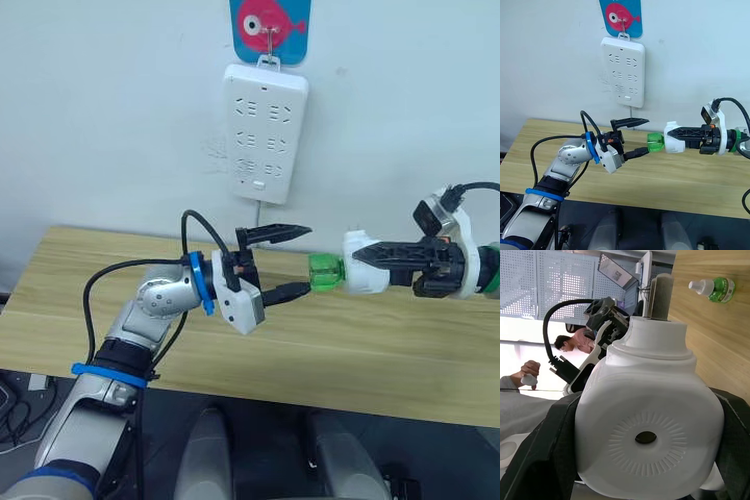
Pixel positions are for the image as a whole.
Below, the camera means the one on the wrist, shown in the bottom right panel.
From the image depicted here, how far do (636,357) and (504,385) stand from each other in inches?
36.67

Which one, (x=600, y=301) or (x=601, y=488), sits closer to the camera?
(x=601, y=488)

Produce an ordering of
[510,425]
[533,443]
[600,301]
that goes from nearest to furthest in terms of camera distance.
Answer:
[533,443]
[600,301]
[510,425]

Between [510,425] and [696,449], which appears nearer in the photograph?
[696,449]

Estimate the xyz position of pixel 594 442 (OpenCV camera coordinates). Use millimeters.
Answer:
(-11, 24, 74)

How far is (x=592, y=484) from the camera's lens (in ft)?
0.267

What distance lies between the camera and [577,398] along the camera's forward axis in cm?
8.5

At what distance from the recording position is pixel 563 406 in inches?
3.07

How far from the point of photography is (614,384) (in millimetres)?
68

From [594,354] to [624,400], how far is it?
179mm

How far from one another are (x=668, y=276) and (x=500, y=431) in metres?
0.772

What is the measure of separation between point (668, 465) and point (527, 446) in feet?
0.173

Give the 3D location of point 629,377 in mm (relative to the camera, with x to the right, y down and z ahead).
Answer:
(1, 1, 68)

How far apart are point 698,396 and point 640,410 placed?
20 millimetres

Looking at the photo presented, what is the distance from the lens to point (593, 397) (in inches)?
2.69

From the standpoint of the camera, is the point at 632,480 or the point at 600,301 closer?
the point at 632,480

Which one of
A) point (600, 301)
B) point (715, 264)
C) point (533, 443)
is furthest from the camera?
point (715, 264)

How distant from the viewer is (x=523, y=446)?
61mm

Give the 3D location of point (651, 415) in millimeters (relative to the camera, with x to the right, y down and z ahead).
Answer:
(9, 14, 72)

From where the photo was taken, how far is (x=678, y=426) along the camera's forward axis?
0.240 ft

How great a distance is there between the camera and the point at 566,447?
0.069m

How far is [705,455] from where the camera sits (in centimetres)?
7.7
